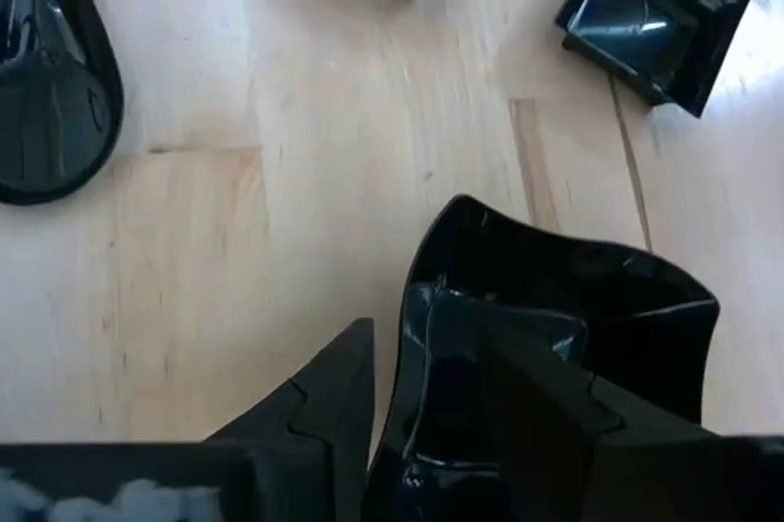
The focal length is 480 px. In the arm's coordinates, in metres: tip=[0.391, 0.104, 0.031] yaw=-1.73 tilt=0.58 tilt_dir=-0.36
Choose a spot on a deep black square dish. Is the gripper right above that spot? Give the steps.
Deep black square dish: pixel (655, 41)
Spot straight below the gripper: (432, 345)
Offset right in the picture ≈ 0.092 m
Offset up in the picture ≈ 0.113 m
Picture right, in the arm's axes = (cos(yaw), sin(yaw)) = (cos(-1.73), sin(-1.73)) = (-0.159, -0.987)
Picture up, in the arm's axes = (-sin(yaw), cos(yaw)) = (0.987, -0.159)
Move = offset right * picture right + offset up * picture up = 0.092 * (-0.159, -0.987) + 0.113 * (0.987, -0.159) = (0.097, -0.109) m
New position = tip + move = (0.391, 0.104) + (0.097, -0.109) = (0.488, -0.005) m
Distance to move = sqrt(0.097^2 + (-0.109)^2) = 0.146 m
Lined up (within 0.02 m)? 0.146 >= 0.02, so no
